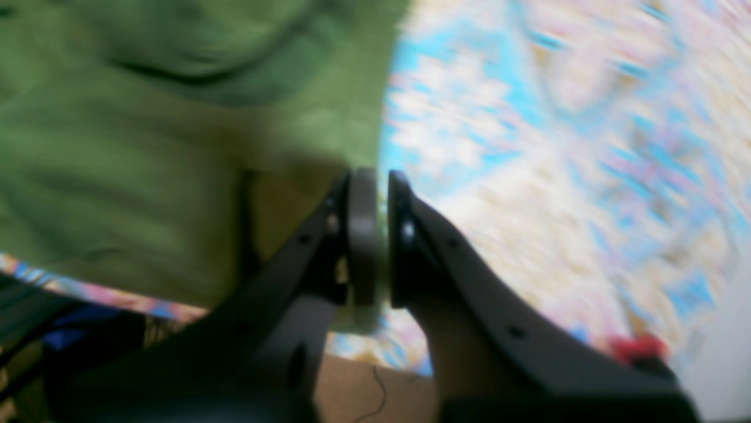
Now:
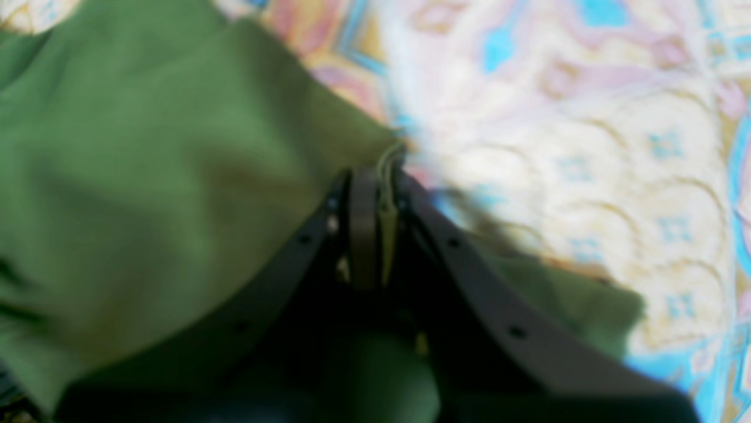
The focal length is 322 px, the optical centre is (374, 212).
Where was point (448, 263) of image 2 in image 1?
on the gripper
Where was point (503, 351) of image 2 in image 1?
on the gripper
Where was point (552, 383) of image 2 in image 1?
on the gripper
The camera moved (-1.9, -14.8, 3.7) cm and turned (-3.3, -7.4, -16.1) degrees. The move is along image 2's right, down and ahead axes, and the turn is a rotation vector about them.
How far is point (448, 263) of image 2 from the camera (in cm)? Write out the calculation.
Match in image 1: it moves with the camera, so can't triangulate
Depth ≈ 7.3 cm
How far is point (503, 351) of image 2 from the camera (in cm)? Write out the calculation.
Match in image 1: it moves with the camera, so can't triangulate
Depth ≈ 5.3 cm
